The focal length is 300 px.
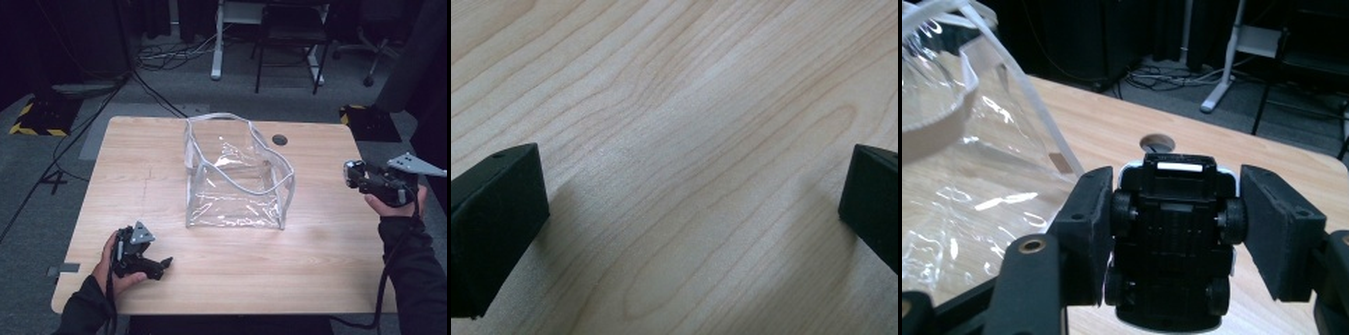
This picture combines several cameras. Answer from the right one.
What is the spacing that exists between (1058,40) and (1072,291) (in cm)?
167.0

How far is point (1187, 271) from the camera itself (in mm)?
94

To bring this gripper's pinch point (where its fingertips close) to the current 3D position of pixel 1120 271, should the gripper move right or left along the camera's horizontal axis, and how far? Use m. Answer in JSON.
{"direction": "left", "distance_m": 0.020}

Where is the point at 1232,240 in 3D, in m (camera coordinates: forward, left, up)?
(0.090, -0.033, -0.022)

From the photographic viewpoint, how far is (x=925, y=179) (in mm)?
374

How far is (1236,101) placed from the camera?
175.1 centimetres

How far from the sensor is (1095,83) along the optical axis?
1.736 metres

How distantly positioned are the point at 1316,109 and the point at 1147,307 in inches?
77.24

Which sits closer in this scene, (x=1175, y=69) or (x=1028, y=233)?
(x=1028, y=233)

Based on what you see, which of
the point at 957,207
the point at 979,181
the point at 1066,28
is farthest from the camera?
the point at 1066,28

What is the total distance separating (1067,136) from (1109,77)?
4.486 feet

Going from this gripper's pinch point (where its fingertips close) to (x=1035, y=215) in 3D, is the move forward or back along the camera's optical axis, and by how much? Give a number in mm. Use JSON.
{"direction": "forward", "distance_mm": 216}

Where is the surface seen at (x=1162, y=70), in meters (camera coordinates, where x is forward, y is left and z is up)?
(2.040, -0.254, 0.657)

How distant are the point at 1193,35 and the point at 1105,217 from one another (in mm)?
2044

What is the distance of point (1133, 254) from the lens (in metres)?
0.096

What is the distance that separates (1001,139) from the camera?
0.431 metres

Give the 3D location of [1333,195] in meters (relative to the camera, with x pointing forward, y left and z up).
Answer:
(0.344, -0.250, -0.033)

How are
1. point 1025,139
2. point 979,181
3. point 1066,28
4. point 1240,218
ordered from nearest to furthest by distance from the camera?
point 1240,218, point 979,181, point 1025,139, point 1066,28

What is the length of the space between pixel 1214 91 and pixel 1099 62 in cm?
68.4

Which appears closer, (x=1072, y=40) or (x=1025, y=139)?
(x=1025, y=139)

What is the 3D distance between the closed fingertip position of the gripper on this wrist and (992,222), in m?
0.266

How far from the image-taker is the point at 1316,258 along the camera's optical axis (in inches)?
2.54

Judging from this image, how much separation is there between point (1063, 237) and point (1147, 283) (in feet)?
0.129

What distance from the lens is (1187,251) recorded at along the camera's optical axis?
0.093m

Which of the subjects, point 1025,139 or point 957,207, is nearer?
point 957,207

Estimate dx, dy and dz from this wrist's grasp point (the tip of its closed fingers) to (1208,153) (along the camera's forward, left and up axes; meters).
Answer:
(0.294, -0.095, 0.024)

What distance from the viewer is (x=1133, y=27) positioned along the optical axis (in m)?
1.786
